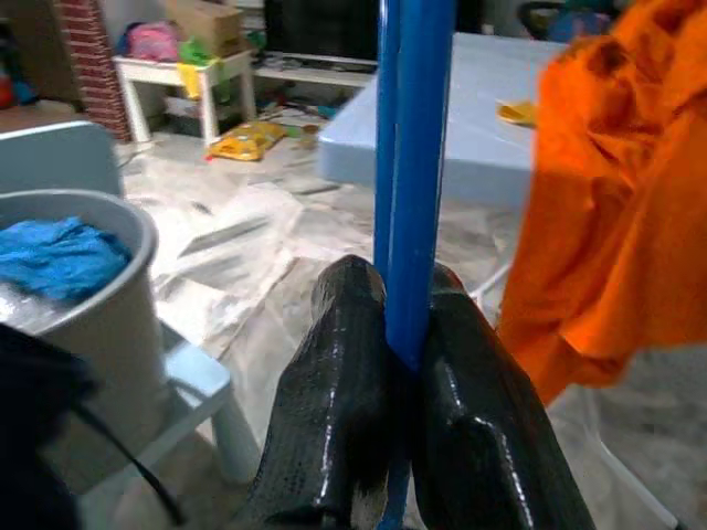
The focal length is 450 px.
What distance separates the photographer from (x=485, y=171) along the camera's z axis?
0.400 metres

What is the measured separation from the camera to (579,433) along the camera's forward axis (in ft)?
3.223

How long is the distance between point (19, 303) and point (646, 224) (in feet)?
2.007

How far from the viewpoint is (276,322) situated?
1228 mm

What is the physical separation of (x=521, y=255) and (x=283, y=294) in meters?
0.966

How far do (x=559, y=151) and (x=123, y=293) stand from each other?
444 millimetres

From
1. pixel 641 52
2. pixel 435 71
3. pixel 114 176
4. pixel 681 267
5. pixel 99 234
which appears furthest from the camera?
pixel 114 176

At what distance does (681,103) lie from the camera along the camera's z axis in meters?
0.349

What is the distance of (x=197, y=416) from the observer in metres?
0.710

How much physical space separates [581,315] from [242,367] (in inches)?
34.03

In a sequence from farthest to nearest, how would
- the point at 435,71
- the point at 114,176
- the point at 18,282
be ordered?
the point at 114,176 → the point at 18,282 → the point at 435,71

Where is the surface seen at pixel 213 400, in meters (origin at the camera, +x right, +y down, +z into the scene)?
(-0.216, 0.223, 0.726)

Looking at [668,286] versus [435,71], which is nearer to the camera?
[435,71]

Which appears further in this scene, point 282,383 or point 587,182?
point 587,182

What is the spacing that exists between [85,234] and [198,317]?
2.151 feet

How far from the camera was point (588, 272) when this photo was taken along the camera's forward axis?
403mm

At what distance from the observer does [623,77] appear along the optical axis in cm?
41.4

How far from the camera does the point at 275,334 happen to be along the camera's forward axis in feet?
3.921

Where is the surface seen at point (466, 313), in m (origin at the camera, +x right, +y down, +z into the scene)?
(0.019, 0.008, 0.071)

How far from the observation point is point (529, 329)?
0.461 meters

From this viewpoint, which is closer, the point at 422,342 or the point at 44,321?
the point at 422,342

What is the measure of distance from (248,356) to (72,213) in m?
0.603

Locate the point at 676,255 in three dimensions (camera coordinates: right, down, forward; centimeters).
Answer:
(26.0, -0.5, 35.3)
